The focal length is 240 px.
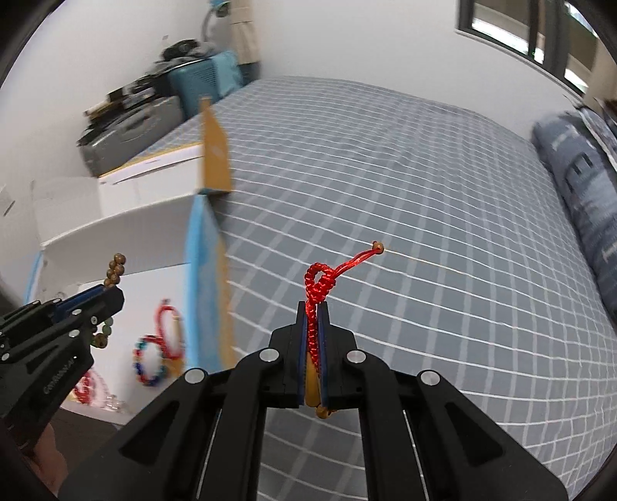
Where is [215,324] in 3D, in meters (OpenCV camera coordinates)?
(-0.096, 0.071, 0.208)

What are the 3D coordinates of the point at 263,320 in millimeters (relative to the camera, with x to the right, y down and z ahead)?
(-63, 84, 276)

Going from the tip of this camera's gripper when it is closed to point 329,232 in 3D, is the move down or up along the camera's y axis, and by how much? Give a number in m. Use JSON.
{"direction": "up", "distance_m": 0.065}

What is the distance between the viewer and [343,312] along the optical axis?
284 millimetres

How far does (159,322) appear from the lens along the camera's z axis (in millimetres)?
261

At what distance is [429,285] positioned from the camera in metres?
0.309

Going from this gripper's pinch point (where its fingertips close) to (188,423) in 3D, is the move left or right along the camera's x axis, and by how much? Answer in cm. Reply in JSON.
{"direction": "left", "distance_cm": 3.6}

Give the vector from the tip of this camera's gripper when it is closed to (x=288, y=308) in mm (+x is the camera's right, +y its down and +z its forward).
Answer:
(-34, 34, 157)

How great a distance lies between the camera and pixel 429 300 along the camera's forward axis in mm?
294

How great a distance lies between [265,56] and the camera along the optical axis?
93.6 centimetres

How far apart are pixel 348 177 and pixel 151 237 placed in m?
0.393

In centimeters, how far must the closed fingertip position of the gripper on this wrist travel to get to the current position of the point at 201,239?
15.0

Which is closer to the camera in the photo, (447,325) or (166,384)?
(166,384)

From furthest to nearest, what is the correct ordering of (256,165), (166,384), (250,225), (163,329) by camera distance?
(256,165)
(250,225)
(163,329)
(166,384)

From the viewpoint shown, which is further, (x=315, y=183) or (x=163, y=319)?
(x=315, y=183)

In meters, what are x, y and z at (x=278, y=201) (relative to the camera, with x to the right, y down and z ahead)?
(-0.067, -0.091, 0.425)

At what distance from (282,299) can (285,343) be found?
0.209 m

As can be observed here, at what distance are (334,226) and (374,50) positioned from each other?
95.0 cm

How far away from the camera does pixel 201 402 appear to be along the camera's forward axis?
0.056 metres

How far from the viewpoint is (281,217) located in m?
0.395

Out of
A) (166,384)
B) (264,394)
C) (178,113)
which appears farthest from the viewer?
(178,113)

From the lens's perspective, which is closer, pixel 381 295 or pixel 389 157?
pixel 381 295

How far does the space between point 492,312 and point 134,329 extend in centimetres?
51.9

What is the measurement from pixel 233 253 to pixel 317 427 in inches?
10.29

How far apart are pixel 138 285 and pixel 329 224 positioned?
32.8cm

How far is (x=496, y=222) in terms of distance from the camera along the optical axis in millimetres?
417

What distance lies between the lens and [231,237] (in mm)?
361
